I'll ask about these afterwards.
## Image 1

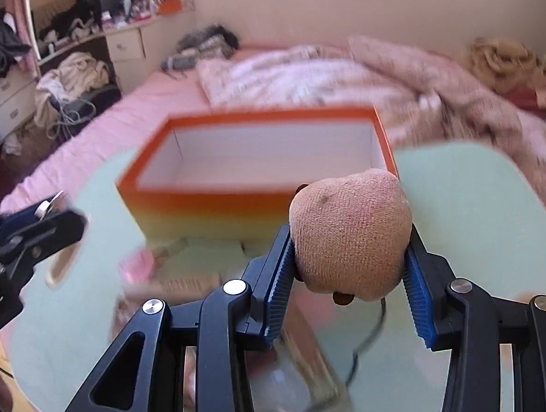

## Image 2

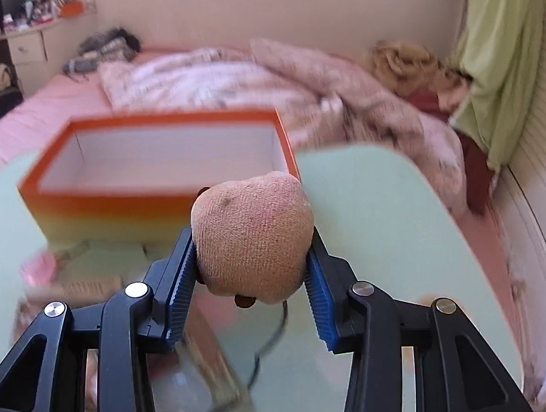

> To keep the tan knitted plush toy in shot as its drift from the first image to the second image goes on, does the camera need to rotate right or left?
Left
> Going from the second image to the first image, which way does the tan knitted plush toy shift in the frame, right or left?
Right
